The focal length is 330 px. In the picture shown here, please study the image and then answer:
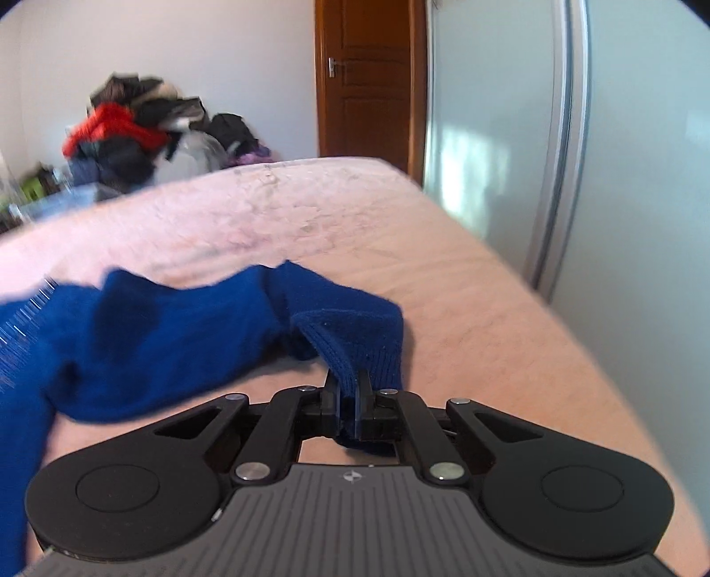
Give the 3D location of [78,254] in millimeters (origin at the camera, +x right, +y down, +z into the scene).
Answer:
(-352, -55, 318)

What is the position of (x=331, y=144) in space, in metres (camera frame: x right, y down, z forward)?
(-0.131, -1.073, 2.145)

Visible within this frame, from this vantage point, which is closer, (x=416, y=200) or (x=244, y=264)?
(x=244, y=264)

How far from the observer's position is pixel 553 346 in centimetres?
16.5

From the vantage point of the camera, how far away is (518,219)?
0.728 metres

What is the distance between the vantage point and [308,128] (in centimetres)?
208.6

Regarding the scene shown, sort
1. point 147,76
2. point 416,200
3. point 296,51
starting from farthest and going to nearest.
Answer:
1. point 296,51
2. point 147,76
3. point 416,200

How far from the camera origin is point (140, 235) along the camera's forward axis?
34.4 cm

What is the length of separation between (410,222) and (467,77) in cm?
85.9

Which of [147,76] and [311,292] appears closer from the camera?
[311,292]

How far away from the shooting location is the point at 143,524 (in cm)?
3.5

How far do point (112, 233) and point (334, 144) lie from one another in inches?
80.64

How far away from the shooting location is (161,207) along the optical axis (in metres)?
0.424

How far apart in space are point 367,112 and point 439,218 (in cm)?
212.8

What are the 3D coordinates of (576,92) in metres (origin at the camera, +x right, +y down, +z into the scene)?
(0.423, -0.383, 0.421)

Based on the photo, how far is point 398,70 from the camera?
1906mm

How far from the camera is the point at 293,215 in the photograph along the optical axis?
0.337m

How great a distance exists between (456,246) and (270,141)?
2.195 m

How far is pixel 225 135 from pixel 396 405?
2130mm

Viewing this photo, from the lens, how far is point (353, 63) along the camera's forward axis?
6.047ft

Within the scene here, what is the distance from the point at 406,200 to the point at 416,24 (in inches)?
43.89

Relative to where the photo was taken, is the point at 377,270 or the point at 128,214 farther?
the point at 128,214

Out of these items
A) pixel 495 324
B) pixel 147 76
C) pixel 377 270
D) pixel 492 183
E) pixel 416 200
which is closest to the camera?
pixel 495 324
